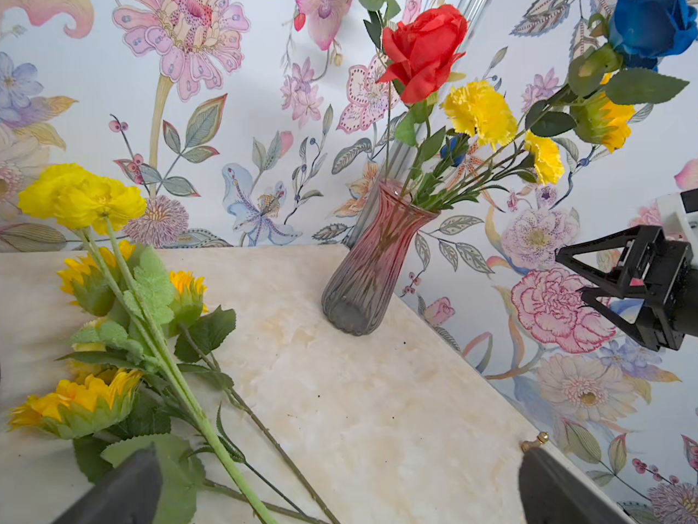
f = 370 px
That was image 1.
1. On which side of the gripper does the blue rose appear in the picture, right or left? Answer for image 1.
right
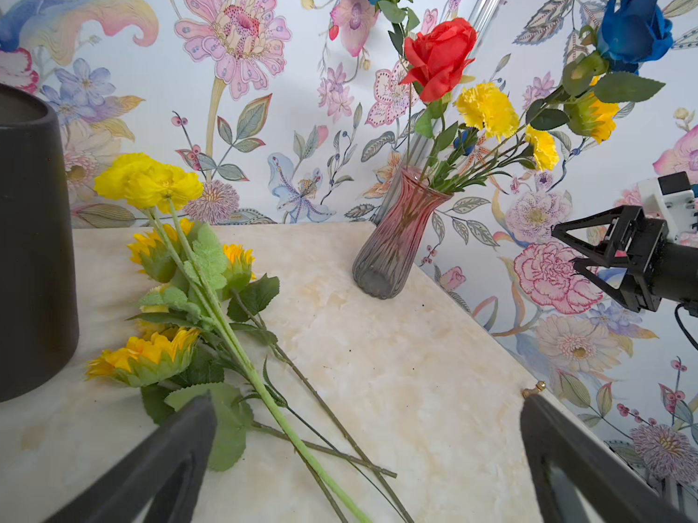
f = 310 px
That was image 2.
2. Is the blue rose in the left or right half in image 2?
right
